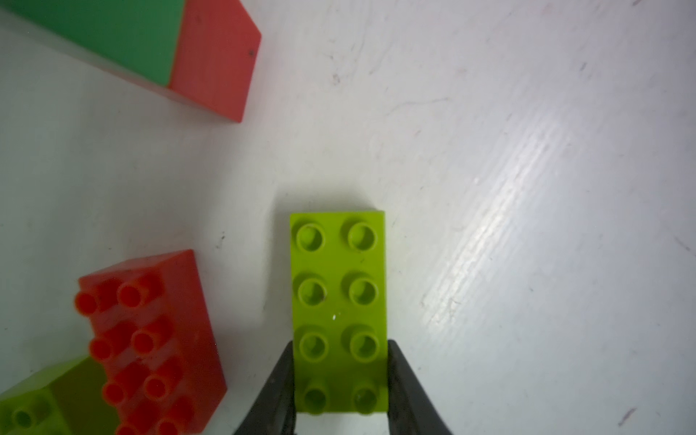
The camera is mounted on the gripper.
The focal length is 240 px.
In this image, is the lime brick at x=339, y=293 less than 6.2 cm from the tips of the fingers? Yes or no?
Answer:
Yes.
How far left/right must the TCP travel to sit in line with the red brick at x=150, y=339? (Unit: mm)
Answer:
70 mm to the left.
